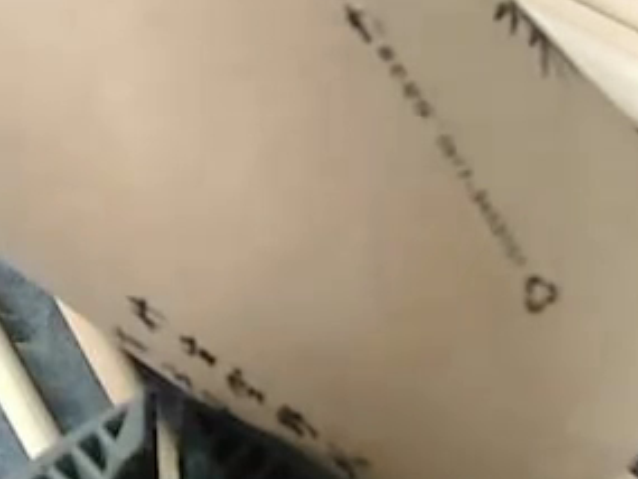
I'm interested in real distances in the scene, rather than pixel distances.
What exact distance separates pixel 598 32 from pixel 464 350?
0.300 feet

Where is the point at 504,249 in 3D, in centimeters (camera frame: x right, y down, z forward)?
(1.7, 0.1, 9.5)

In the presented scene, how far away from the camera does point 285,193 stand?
3.67 inches

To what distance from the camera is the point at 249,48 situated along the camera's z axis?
0.09 metres

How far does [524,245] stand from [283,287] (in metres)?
0.02

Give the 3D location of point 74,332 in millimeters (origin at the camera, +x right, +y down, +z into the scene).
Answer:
(-37, 14, 153)

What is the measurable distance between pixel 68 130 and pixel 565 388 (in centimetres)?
5.3

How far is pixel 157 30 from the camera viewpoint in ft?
0.30

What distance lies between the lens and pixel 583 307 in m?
0.10

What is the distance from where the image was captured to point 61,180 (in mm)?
97

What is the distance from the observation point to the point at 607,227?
0.10m

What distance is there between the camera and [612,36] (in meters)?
0.17

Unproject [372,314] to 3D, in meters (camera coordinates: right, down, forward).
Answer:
(0.005, 0.007, 0.096)

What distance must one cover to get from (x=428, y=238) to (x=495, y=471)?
0.02 meters

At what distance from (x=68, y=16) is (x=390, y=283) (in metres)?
0.04

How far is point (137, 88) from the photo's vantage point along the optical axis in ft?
0.30

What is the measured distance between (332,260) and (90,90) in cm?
2.7

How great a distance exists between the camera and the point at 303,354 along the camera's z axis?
99 mm
